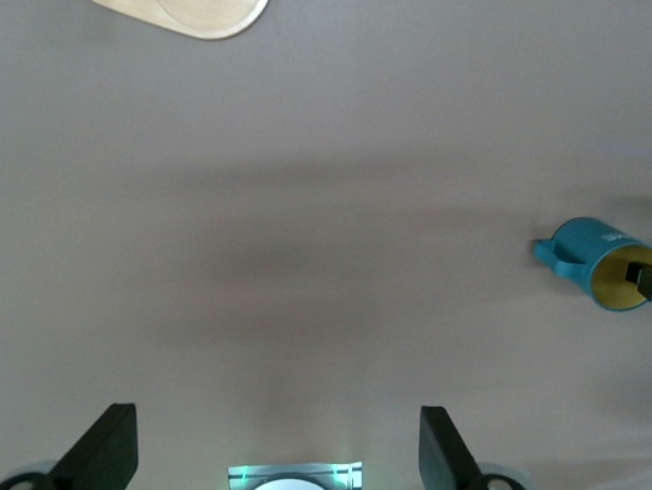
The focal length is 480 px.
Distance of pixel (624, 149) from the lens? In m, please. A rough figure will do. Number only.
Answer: 0.55
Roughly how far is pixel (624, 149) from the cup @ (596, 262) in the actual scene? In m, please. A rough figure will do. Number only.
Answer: 0.15
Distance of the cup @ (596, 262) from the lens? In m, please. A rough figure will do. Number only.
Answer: 0.50
